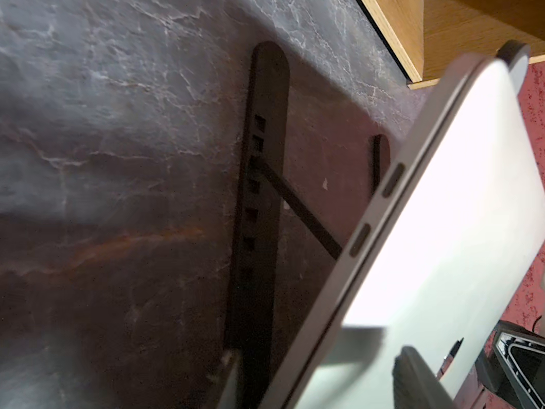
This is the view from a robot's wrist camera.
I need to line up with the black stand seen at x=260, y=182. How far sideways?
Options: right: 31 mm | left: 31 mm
left: 31 mm
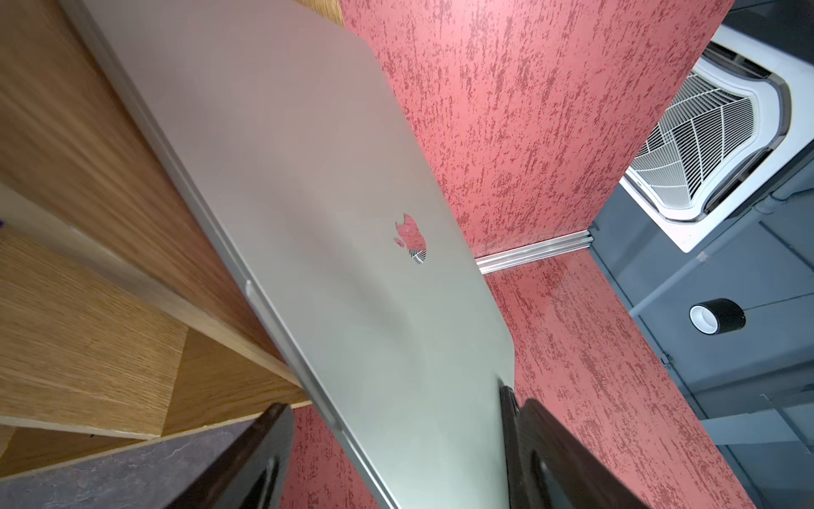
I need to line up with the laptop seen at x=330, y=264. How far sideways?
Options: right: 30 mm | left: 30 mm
left: 30 mm
